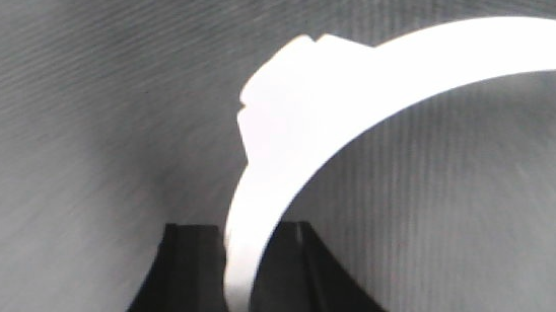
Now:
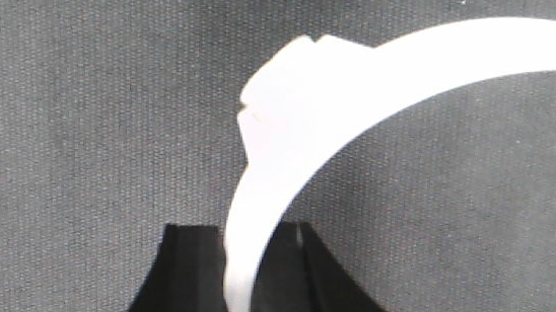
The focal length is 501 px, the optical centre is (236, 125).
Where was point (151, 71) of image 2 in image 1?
out of view
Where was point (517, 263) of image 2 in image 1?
out of view
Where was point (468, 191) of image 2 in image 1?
[440, 244]
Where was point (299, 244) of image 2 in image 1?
on the gripper
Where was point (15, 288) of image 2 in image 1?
out of view
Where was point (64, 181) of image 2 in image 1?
out of view
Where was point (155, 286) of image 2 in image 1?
on the gripper
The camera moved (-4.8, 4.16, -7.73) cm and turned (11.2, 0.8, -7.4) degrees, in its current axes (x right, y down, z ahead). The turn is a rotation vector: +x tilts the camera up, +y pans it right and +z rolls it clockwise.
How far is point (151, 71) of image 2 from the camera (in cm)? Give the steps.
Same point in image 1: out of view, so can't triangulate
Depth ≈ 21.0 cm
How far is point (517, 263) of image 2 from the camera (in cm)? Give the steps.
Same point in image 1: out of view, so can't triangulate
Depth ≈ 21.7 cm
